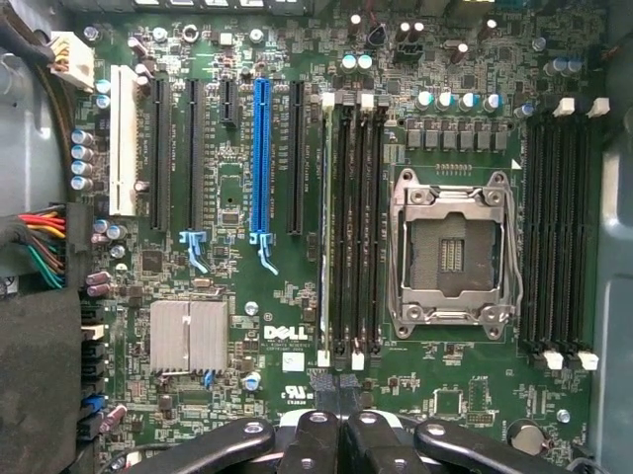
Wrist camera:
Out of the point at [448, 447] and the point at [176, 253], closest to the camera is the point at [448, 447].
Along the camera's viewing axis, the point at [374, 84] is 24 centimetres out.
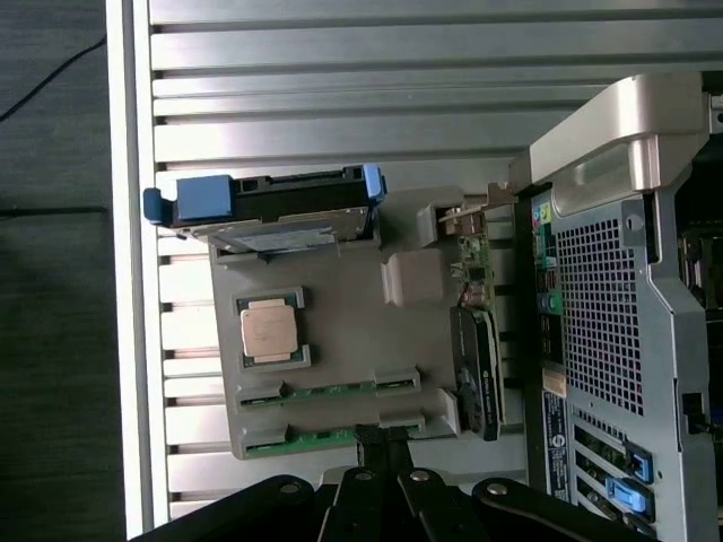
Out of the point at [704, 464] and the point at [568, 479], closest to the camera is the point at [704, 464].
Along the camera's viewing axis, the point at [637, 260] is 24 centimetres out.
